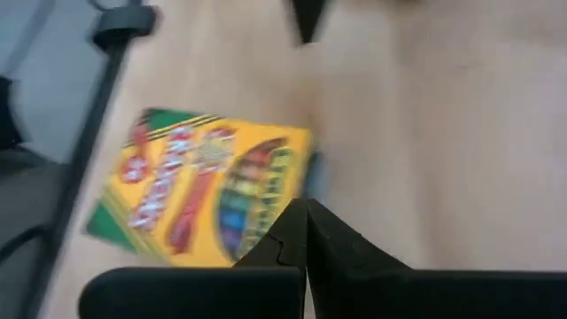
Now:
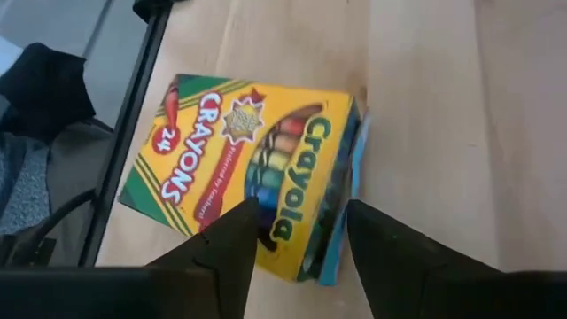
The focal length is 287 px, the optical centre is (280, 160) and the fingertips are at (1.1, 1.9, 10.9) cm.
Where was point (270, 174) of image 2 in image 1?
[240, 199]
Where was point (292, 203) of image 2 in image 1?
[262, 225]
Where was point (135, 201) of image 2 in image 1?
[104, 230]
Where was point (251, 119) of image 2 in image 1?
[220, 150]
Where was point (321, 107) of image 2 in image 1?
[284, 140]
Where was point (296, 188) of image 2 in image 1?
[264, 210]
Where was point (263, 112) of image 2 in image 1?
[232, 145]
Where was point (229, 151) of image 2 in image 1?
[200, 179]
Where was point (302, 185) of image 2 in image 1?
[270, 208]
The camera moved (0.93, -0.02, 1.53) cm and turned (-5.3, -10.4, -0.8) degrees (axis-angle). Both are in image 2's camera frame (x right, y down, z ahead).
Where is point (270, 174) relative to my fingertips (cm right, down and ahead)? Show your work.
In image 1: (240, 199)
Lens distortion: small
With the camera's turn undone = (240, 199) rotated by (5.3, 10.4, 0.8) degrees = (292, 172)
Disparity in x = 292 - 270 = 22 px
Pixels from centre = 292 - 280 = 12 px
Depth = (focal length × move right - pixels from centre × move ahead) / disparity = (287 × 0.93 - 12 × 1.53) / 22 = (266.91 - 18.36) / 22 = 248.55 / 22 = 11.3 cm
Right of the camera = (x - centre x) × depth / focal length = (270 - 280) × 11.3 / 287 = -0.4 cm
Down from the camera = (y - centre y) × depth / focal length = (174 - 160) × 11.3 / 287 = 0.6 cm
From the fingertips = (right, down, depth) - fingertips = (-0.4, 0.6, 11.3) - (1.1, 1.9, 10.9) = (-1.5, -1.3, 0.4) cm
Is that point where the fingertips would close? maybe
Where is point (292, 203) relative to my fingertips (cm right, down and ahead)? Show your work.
In image 1: (262, 225)
Lens distortion: small
With the camera's turn undone = (262, 225) rotated by (5.3, 10.4, 0.8) degrees = (313, 198)
Disparity in x = 313 - 292 = 21 px
Pixels from centre = 313 - 280 = 33 px
Depth = (focal length × move right - pixels from centre × move ahead) / disparity = (287 × 0.93 - 33 × 1.53) / 21 = (266.91 - 50.49) / 21 = 216.42 / 21 = 10.3 cm
Right of the camera = (x - centre x) × depth / focal length = (292 - 280) × 10.3 / 287 = 0.4 cm
Down from the camera = (y - centre y) × depth / focal length = (203 - 160) × 10.3 / 287 = 1.5 cm
From the fingertips = (right, down, depth) - fingertips = (0.4, 1.5, 10.3) - (1.1, 1.9, 10.9) = (-0.7, -0.4, -0.6) cm
Is that point where the fingertips would close? yes
